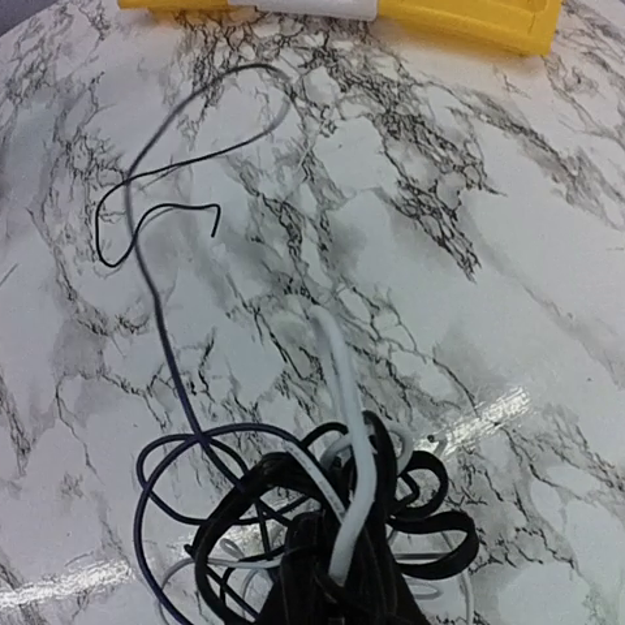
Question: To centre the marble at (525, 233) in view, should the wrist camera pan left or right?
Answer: right

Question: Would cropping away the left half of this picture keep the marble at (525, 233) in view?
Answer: yes

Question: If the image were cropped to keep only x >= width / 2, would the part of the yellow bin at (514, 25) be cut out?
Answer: no

